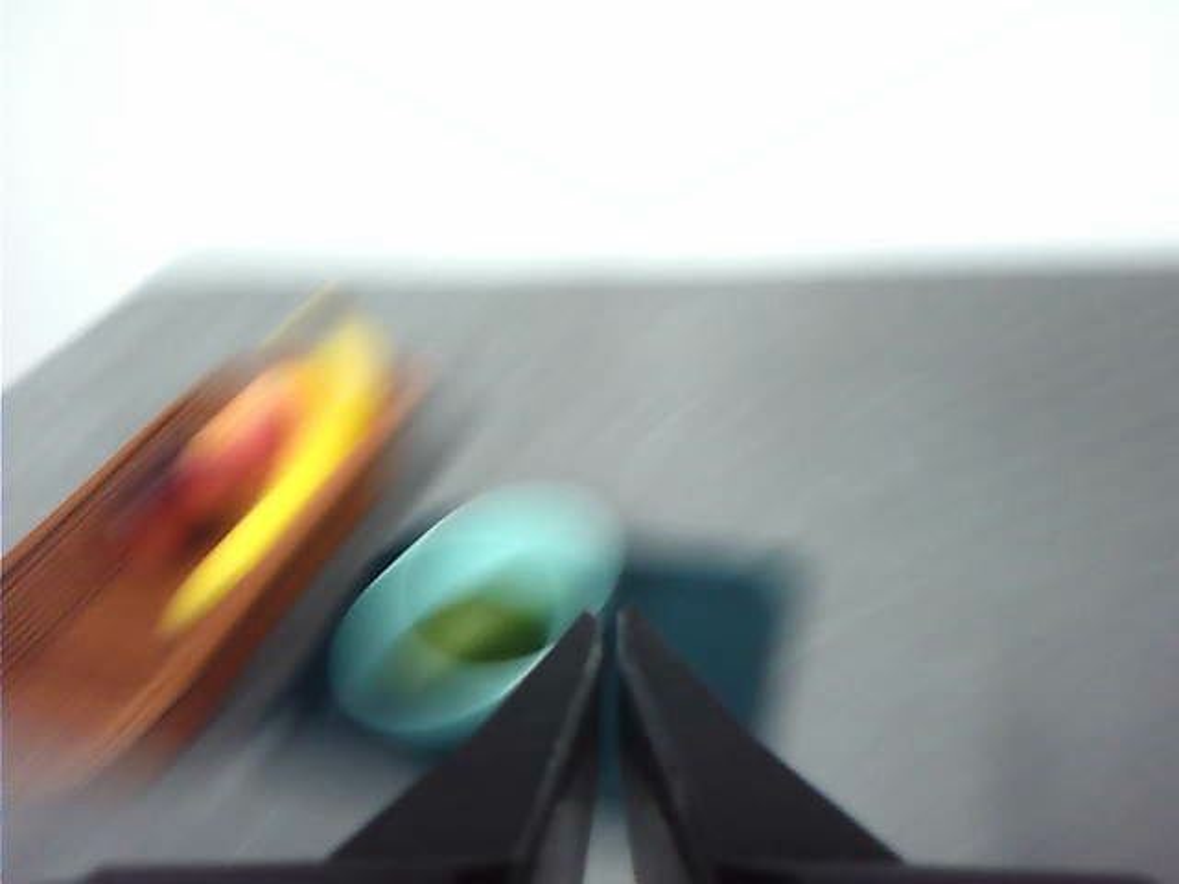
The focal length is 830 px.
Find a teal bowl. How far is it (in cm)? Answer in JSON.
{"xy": [455, 621], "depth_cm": 41.8}
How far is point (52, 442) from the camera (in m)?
0.726
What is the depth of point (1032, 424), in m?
0.535
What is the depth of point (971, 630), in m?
0.427
